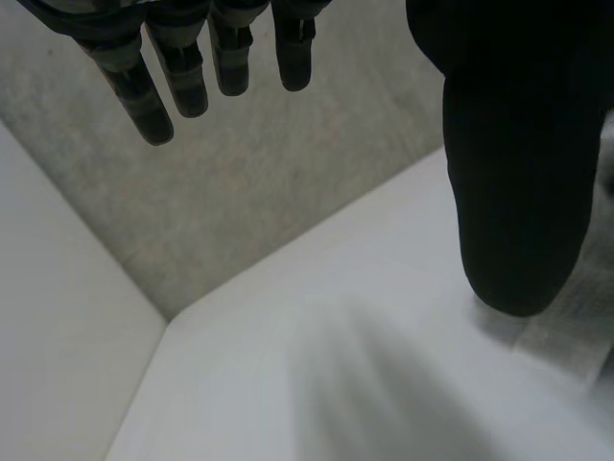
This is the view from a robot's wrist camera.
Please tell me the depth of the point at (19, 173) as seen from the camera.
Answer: 57.0 centimeters.
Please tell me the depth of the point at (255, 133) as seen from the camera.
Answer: 66.1 centimeters.
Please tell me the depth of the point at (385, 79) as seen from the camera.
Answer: 66.5 centimeters.
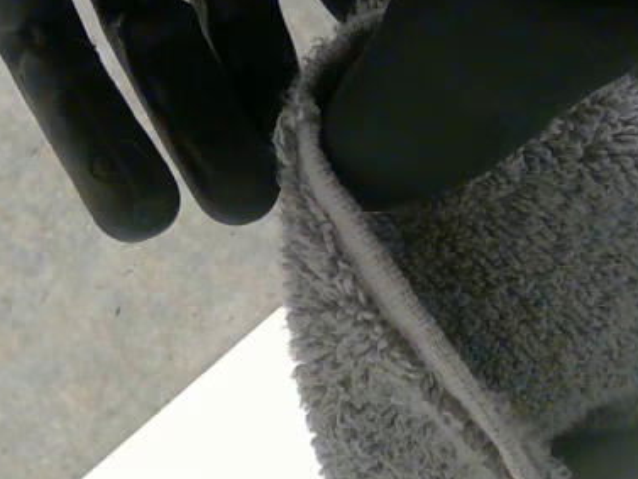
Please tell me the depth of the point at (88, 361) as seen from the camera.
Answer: 61.9 centimeters.
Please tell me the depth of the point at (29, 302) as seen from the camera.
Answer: 60.2 centimeters.
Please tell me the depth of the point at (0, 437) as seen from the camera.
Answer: 59.9 centimeters.
